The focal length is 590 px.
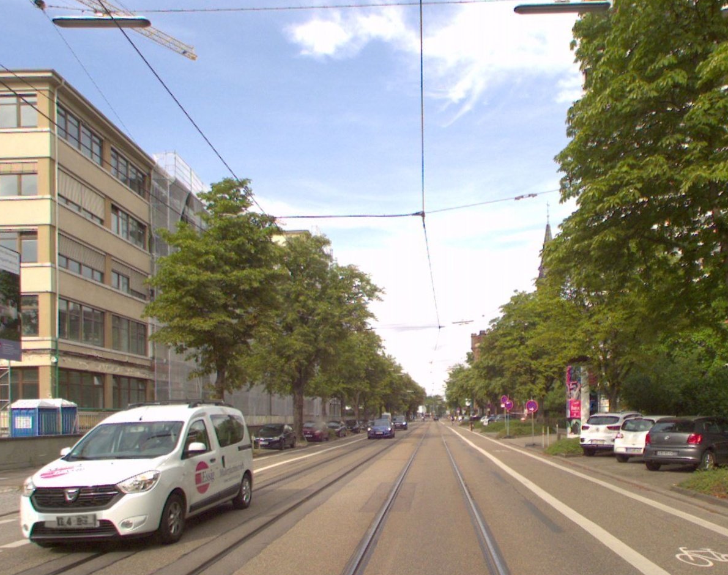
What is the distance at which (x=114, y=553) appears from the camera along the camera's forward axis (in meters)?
6.68

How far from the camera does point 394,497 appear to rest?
1090 cm

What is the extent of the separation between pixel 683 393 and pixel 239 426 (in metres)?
24.4

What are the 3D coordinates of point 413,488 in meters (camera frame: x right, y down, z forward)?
(1.06, 4.15, 11.92)

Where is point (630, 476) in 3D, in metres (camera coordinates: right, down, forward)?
(6.58, 4.50, 13.50)

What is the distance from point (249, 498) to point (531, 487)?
589cm

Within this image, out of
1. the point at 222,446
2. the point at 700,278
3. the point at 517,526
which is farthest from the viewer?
the point at 700,278

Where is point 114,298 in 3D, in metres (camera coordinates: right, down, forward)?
(-16.88, 1.02, 43.21)

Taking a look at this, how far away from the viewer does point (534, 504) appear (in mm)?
9433

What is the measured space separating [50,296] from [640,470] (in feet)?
110

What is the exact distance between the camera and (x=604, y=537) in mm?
6558

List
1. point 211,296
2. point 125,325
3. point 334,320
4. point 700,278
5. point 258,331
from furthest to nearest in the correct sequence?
1. point 125,325
2. point 334,320
3. point 258,331
4. point 211,296
5. point 700,278

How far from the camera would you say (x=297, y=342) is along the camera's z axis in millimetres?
33423

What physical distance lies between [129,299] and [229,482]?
128 ft

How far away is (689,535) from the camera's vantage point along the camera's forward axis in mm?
6746

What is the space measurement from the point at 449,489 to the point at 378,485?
1.72 m

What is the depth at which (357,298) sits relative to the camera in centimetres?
3715

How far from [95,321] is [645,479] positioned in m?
37.1

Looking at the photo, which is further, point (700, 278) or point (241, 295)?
point (241, 295)

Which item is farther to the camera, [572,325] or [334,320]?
[334,320]

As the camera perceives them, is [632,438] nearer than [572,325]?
Yes

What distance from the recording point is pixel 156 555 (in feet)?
21.4

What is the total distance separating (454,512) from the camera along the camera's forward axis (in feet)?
28.8
